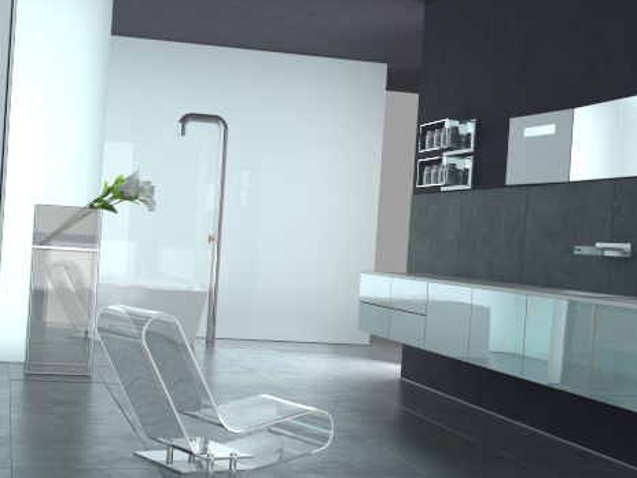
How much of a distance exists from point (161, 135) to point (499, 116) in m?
6.33

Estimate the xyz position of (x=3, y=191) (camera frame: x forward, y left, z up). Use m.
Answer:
(5.09, 1.32, 0.20)

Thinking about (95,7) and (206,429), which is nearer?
(206,429)

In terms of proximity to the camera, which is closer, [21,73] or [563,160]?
[563,160]

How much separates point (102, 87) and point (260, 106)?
449 centimetres

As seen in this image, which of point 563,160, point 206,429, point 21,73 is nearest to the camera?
point 206,429

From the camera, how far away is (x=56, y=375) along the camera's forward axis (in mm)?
10643

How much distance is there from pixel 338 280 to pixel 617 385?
9.72 metres

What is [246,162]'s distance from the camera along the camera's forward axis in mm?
15824

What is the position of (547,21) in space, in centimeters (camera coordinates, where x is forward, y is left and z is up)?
(949, -177, 169)

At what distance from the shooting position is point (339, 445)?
7.87 meters

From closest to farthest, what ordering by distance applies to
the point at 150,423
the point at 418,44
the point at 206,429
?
the point at 150,423 < the point at 206,429 < the point at 418,44

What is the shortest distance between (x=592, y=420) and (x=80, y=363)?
15.3 ft

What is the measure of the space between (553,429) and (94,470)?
378 cm

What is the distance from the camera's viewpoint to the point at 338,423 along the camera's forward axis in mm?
8850

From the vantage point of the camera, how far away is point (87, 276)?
10.8m

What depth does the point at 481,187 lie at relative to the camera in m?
10.6

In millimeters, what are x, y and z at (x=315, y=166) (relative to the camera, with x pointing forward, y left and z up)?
(16066, 46, 950)

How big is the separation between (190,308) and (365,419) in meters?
5.67

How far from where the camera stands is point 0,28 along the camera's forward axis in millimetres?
5077

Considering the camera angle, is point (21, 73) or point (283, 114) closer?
point (21, 73)

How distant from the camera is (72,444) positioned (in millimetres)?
7270

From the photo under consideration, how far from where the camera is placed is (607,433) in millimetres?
8127
